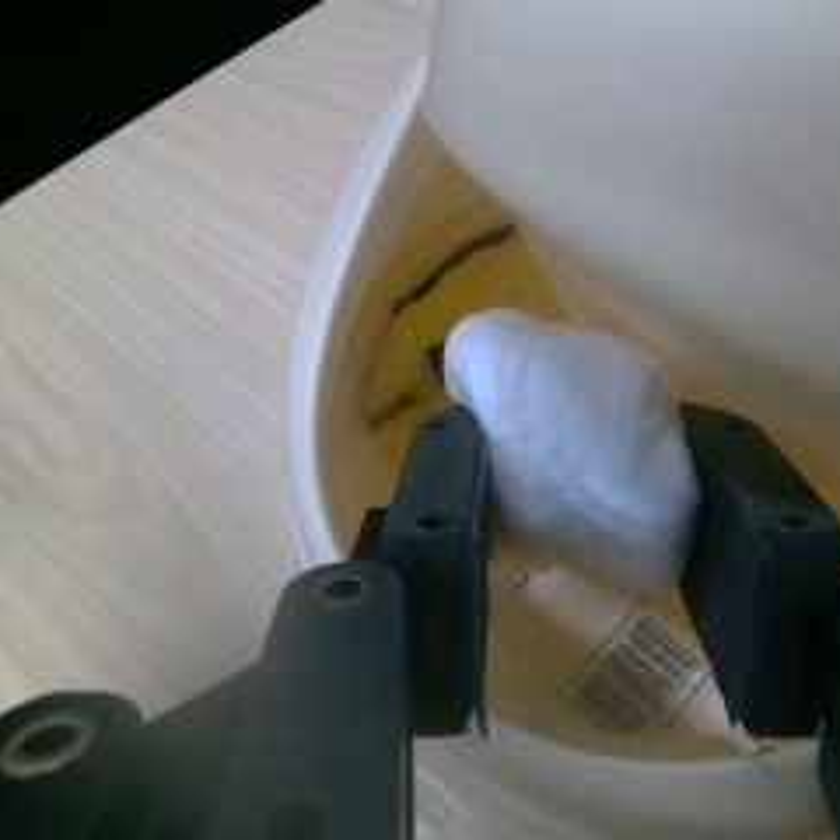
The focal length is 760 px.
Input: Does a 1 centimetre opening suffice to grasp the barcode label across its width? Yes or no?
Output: no
